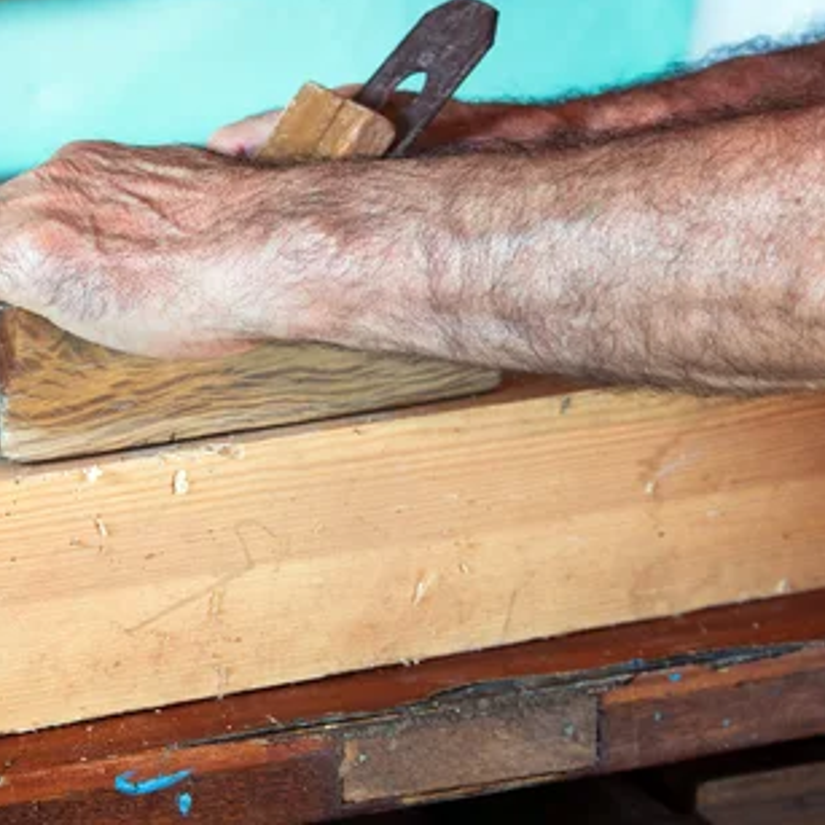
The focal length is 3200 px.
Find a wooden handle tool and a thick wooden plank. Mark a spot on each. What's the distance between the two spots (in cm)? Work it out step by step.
Wooden handle tool: pixel (232, 391), depth ~ 99.9 cm
Thick wooden plank: pixel (197, 549), depth ~ 99.5 cm
Gap across the image ~ 5.0 cm
Depth gap = 99.9 - 99.5 = 0.4 cm
Straight-line distance = sqrt(gap across the image**2 + depth gap**2) = sqrt(5.0**2 + 0.4**2) = 5.0 cm
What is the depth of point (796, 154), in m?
0.94
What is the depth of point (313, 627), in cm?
102.1
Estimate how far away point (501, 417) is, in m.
1.02
